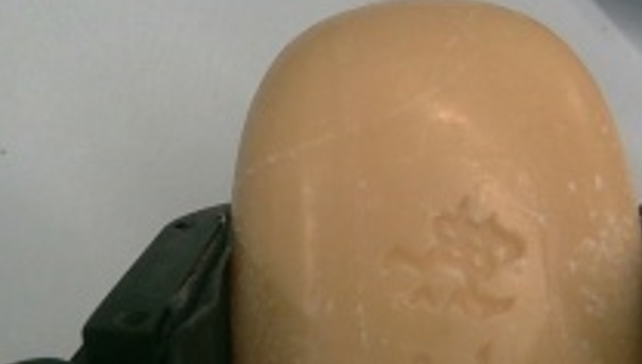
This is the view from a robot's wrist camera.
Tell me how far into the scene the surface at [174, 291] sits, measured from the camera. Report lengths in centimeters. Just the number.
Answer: 7.5
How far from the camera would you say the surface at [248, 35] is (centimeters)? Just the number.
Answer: 20.7
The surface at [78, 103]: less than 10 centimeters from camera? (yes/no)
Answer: no
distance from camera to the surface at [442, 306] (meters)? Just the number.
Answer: 0.071
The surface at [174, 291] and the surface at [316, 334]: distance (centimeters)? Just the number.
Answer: 1.6
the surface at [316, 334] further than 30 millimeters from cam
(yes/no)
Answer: yes
